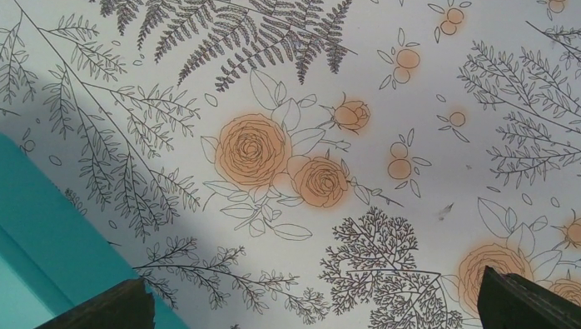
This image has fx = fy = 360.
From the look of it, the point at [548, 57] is 189 mm from the camera.
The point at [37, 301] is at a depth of 133 mm.
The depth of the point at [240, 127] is 197 mm.
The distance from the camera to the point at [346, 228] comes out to 188 mm.
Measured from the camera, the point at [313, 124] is 194 mm away.
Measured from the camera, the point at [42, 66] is 207 mm away.
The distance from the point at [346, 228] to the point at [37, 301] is 133 mm.
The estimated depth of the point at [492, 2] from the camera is 194 mm.
